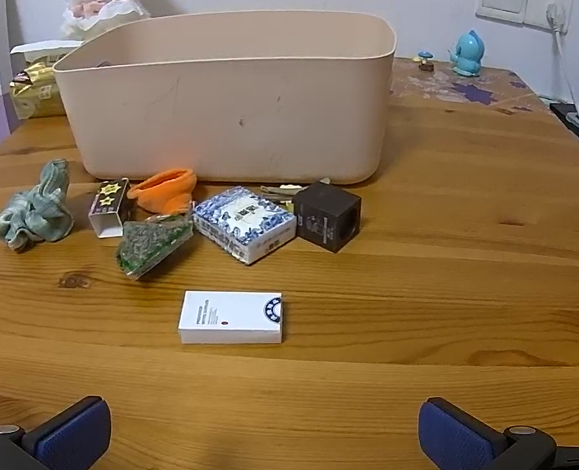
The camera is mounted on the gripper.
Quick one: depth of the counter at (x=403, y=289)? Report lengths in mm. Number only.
307

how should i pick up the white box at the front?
grip it gently by opposite sides

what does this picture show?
a robot gripper's view of a wooden tabletop with a large beige bin and a bunch of small items in front of it.

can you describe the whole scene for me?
a wooden table has a big beige bin toward the back, with small boxes, a crumpled greenish cloth, something orange and a little packet of green stuff in front of it. a white box lies by itself nearer the camera, and a small blue figure stands at the back right. two dark blue gripper fingertips poke in at the bottom corners.

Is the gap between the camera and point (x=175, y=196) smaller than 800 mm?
Yes.

